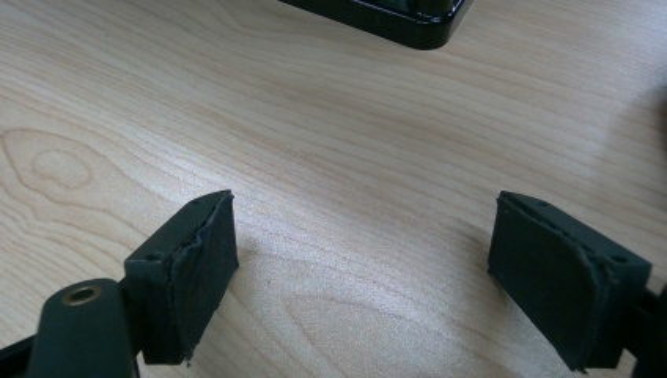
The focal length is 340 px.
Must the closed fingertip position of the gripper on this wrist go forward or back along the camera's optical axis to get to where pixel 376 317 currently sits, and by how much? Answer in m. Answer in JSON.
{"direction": "back", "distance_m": 0.019}

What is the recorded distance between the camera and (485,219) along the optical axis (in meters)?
0.107

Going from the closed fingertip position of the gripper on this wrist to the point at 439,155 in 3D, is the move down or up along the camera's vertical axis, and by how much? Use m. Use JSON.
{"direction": "up", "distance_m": 0.018}

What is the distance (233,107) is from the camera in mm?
131

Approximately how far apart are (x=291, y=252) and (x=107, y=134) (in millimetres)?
84

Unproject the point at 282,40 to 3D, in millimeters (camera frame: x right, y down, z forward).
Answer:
(-22, -65, 151)

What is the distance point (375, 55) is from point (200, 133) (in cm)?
7.8

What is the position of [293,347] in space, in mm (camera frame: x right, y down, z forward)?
(-10, 42, 90)

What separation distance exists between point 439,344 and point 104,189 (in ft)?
0.378

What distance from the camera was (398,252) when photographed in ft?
0.336

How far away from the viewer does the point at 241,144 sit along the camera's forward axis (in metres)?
0.123

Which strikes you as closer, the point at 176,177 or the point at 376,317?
the point at 376,317

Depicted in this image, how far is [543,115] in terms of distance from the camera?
0.128 meters

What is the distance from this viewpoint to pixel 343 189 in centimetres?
11.3

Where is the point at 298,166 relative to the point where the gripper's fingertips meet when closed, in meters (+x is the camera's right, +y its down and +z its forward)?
(-0.021, -0.014, 0.006)

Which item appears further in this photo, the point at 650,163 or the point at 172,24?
the point at 172,24

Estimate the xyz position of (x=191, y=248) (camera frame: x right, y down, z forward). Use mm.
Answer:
(-27, 11, 64)

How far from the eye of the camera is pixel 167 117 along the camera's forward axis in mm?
129

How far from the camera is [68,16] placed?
16.0 centimetres

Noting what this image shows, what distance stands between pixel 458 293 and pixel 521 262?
0.084 ft

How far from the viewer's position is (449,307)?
0.311 feet

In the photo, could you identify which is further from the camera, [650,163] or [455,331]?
[650,163]

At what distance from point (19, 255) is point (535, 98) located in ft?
0.607

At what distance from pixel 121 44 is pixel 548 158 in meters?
0.179

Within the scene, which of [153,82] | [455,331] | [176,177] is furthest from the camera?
[153,82]

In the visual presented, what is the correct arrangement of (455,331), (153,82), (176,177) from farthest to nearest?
(153,82)
(176,177)
(455,331)

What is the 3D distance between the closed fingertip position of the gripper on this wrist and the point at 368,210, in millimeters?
4
